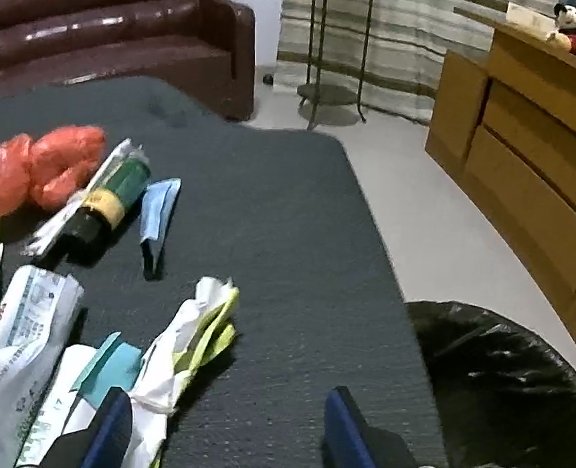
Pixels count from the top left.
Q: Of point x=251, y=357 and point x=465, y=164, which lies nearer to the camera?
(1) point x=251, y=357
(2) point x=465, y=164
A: 1
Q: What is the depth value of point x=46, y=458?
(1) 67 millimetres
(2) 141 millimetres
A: 1
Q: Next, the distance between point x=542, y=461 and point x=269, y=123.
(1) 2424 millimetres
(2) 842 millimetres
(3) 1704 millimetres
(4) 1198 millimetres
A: 3
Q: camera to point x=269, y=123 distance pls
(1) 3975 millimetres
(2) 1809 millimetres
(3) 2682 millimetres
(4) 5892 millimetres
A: 2
